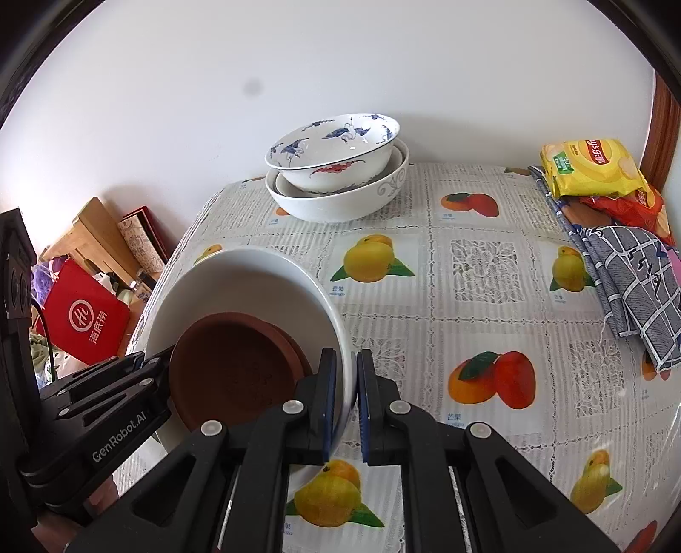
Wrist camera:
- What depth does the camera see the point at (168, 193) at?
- Roughly 531 mm
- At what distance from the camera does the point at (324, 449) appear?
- Roughly 66 mm
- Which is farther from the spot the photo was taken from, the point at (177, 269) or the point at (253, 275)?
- The point at (177, 269)
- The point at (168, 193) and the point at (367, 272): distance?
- Roughly 589 mm
